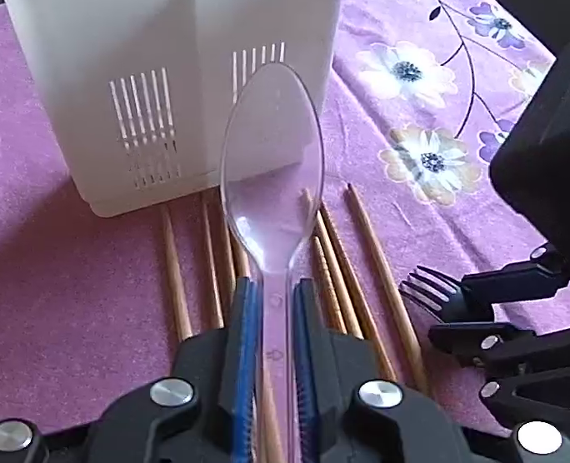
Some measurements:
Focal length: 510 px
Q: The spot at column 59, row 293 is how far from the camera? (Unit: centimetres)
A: ~24.2 cm
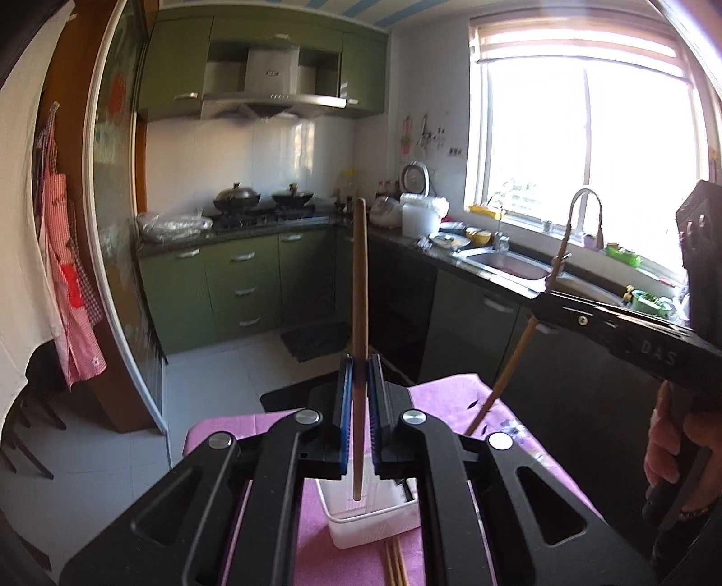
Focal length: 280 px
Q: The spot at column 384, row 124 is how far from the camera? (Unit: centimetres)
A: ~182.2 cm
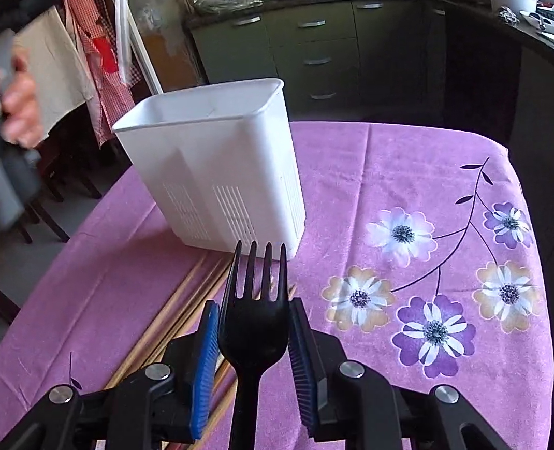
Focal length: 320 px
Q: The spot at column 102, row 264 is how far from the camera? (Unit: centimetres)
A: ~35.2 cm
